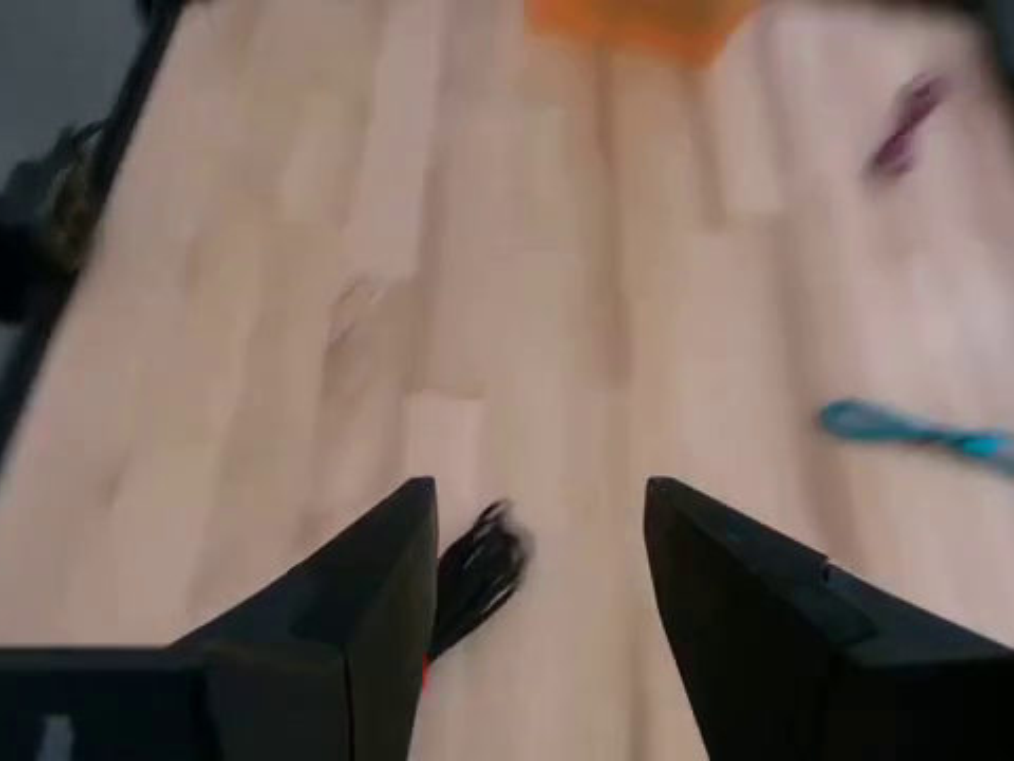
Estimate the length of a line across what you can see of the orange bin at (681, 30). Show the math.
Real size ≈ 14.7 cm
Edges: (548, 32), (731, 32)
Apparent size = 731 − 548 = 183 px
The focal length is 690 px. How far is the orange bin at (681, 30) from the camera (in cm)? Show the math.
Depth = focal length × real size / apparent size = 690 × 14.7 / 183 = 55.4 cm
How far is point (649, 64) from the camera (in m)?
0.573
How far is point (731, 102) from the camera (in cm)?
57.0
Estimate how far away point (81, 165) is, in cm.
39.3
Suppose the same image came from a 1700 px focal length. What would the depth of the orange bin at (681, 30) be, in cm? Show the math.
Depth = focal length × real size / apparent size = 1700 × 14.7 / 183 = 136.6 cm
